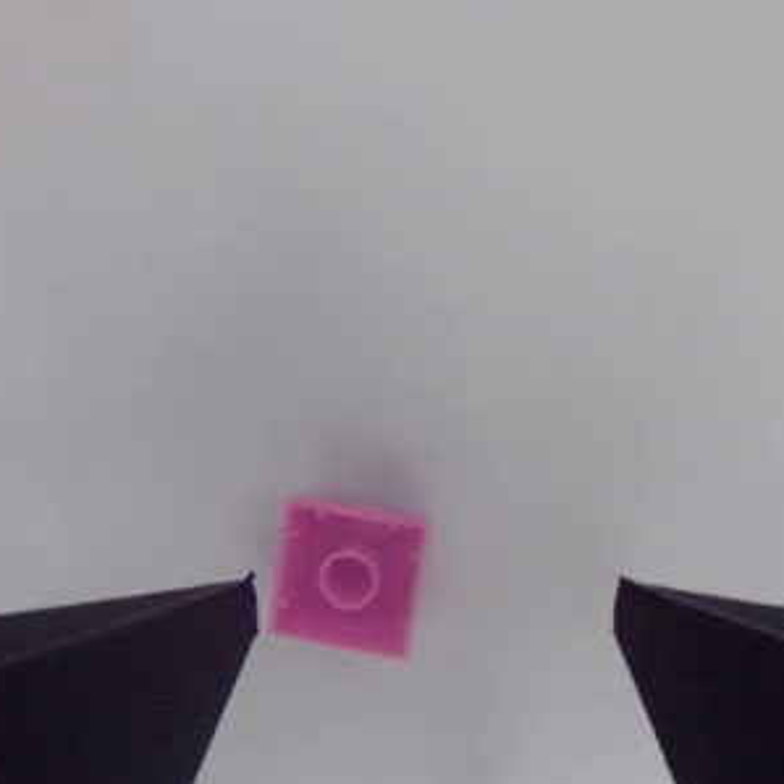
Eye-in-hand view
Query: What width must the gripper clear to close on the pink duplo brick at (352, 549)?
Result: Around 3.0 cm.
